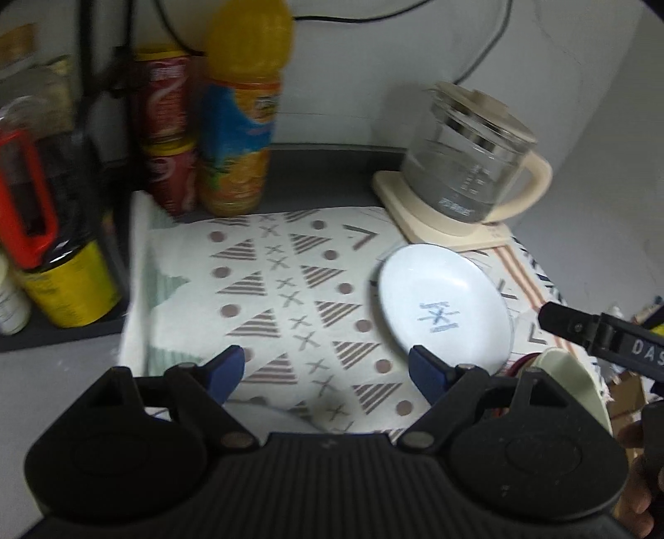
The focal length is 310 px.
Compute the depth of the spot at pixel x=192, y=299 in camera coordinates. Answer: Roughly 0.279 meters
How far apart are the spot at pixel x=392, y=127 and the spot at pixel x=556, y=159 in real space, point to point? Answer: Roughly 0.708 meters
Depth to the spot at pixel x=427, y=331, please. Answer: Roughly 0.325 meters
Using depth, how far is the spot at pixel x=208, y=216 from the spot at pixel x=475, y=327? Answer: Roughly 0.353 meters
Going by depth from the camera, is the spot at pixel x=556, y=159 the nearer one relative to the spot at pixel x=208, y=216? Answer yes or no. Answer: No
Can you tell how far the spot at pixel x=330, y=350 is from the camera? Answer: Roughly 0.285 meters
